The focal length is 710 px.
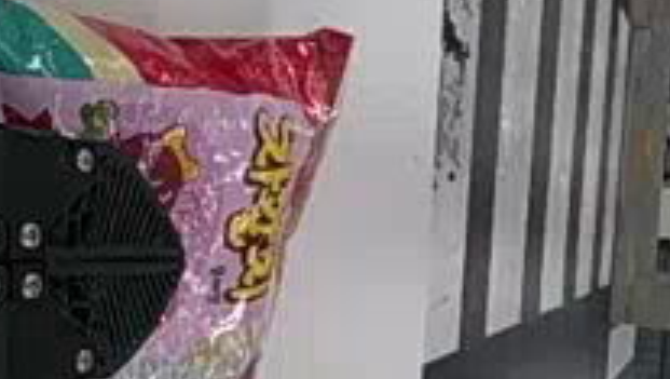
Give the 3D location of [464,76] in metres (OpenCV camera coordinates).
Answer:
(0.488, -0.421, 2.652)

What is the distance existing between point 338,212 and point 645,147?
689.4cm

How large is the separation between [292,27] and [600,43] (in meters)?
4.91

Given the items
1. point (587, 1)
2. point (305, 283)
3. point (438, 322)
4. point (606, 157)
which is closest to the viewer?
point (305, 283)

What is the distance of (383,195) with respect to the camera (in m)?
0.47

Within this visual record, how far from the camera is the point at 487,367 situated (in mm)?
3081

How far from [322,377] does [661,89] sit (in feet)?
24.36

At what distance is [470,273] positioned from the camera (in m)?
2.84

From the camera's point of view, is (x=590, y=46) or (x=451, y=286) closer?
(x=451, y=286)

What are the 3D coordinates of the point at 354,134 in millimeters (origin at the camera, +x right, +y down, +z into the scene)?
(13, -33, 435)

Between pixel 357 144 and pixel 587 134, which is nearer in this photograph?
pixel 357 144

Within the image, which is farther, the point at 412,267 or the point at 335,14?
the point at 412,267

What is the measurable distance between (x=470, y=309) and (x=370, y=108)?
8.306ft

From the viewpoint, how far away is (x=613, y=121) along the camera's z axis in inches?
215.65

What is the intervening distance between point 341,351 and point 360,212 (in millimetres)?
88

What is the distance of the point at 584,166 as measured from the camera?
460.8cm

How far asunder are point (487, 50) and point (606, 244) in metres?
3.32

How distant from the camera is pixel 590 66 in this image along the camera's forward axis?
4.59m

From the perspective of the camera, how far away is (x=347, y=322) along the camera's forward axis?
0.44 m

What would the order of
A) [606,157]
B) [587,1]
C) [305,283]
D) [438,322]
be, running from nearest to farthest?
[305,283], [438,322], [587,1], [606,157]

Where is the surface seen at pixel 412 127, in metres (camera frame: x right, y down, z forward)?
(0.056, -0.043, 0.508)

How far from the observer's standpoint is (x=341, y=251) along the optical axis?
42.7cm

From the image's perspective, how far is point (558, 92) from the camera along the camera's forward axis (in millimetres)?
3903
